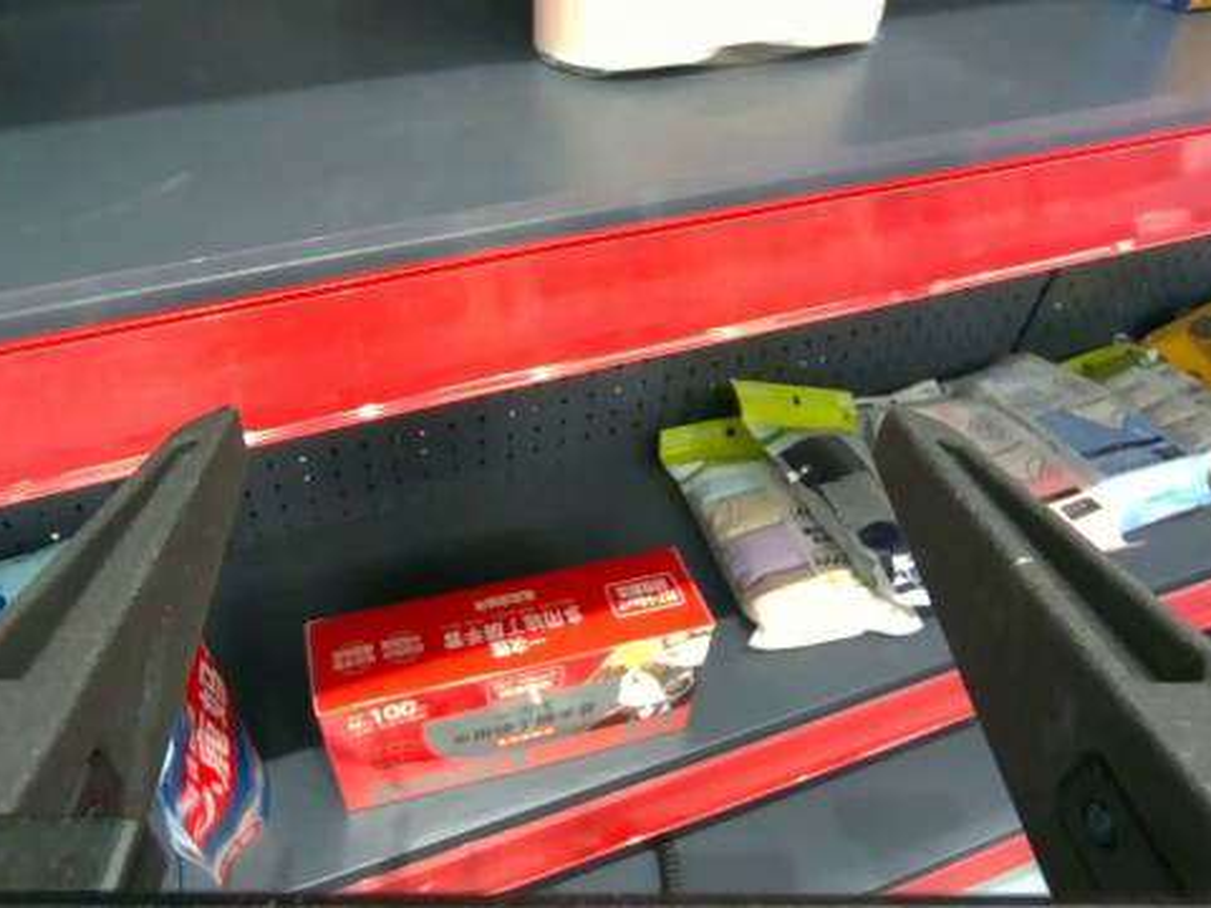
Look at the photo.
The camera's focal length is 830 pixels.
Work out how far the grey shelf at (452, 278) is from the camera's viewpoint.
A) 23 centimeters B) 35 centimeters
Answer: A)
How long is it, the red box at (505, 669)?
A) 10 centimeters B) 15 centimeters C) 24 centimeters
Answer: C)
